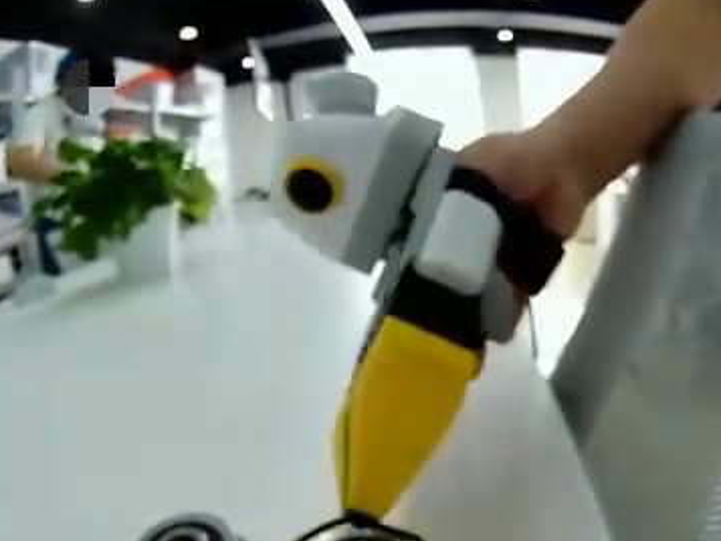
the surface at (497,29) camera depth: 4.43 metres
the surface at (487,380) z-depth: 0.25 metres
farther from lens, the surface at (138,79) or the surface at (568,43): The surface at (568,43)
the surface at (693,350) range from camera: 0.16 metres
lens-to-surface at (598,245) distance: 4.31 metres
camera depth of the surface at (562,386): 0.25 metres
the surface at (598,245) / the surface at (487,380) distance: 4.82 metres
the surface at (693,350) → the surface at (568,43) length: 5.59 metres
